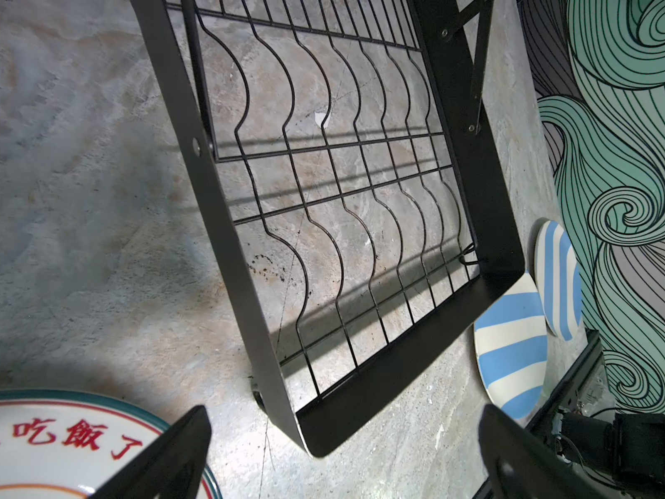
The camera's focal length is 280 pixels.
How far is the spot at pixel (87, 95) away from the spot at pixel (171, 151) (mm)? 46 mm
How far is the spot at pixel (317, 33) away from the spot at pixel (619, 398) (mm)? 873 mm
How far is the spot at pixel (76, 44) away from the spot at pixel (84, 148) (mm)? 56 mm
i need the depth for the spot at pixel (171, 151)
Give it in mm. Its depth is about 183 mm.
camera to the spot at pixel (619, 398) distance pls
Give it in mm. The camera is 580 mm from the spot at pixel (619, 398).
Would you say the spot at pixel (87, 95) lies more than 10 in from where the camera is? no
